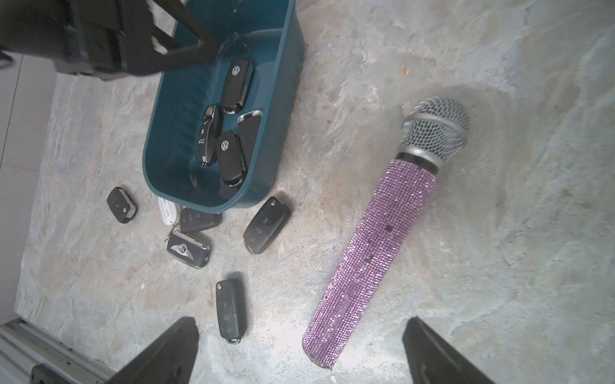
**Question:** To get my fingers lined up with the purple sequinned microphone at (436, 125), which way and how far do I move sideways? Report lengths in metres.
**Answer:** Roughly 0.104 metres right for the purple sequinned microphone at (436, 125).

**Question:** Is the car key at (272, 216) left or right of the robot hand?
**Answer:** Looks like left.

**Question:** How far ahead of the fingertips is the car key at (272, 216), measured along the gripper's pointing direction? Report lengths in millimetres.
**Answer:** 152 millimetres or so.

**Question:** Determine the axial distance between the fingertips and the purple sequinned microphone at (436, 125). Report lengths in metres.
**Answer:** That'd be 0.110 metres.

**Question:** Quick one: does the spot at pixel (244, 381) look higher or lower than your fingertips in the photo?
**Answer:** In the photo, the spot at pixel (244, 381) appears lower than the fingertips.

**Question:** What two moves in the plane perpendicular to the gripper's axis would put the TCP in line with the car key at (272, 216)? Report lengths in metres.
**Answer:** The in-plane displacement from the gripper axis to the car key at (272, 216) amounts to 0.033 metres left and 0.038 metres down.

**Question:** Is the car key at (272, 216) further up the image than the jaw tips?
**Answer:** Yes.

